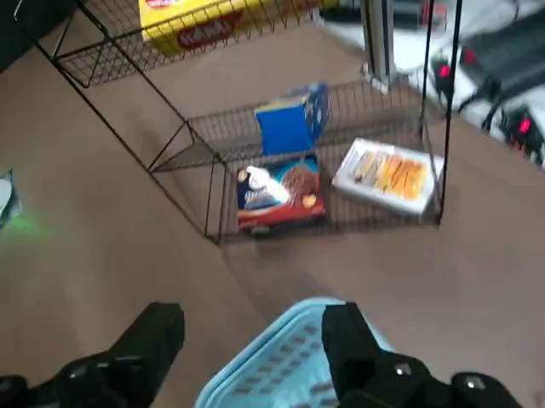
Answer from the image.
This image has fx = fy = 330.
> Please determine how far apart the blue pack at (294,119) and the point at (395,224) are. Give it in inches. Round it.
~12 inches
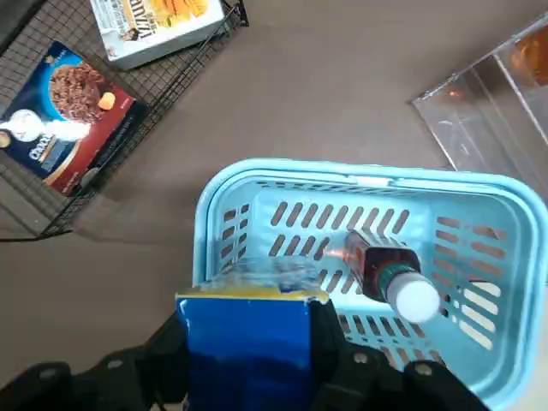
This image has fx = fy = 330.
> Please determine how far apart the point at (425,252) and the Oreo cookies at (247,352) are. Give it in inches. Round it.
~16 inches
